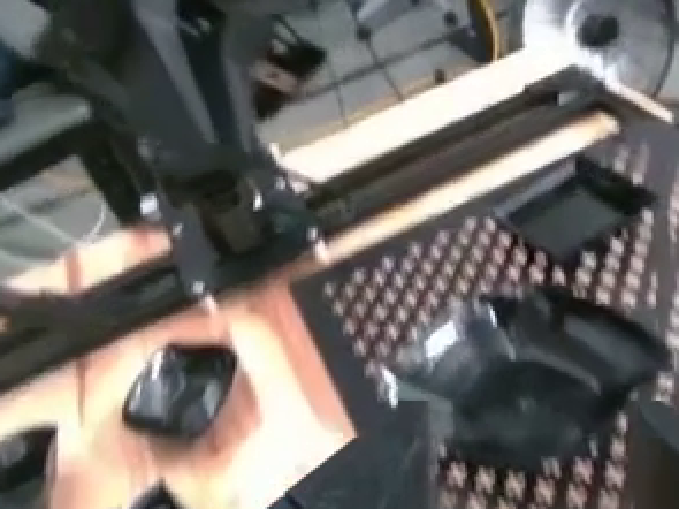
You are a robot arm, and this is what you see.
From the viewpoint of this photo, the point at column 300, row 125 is 298.0 centimeters away.
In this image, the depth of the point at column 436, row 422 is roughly 26.8 centimeters.
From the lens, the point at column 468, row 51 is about 305.4 centimeters away.
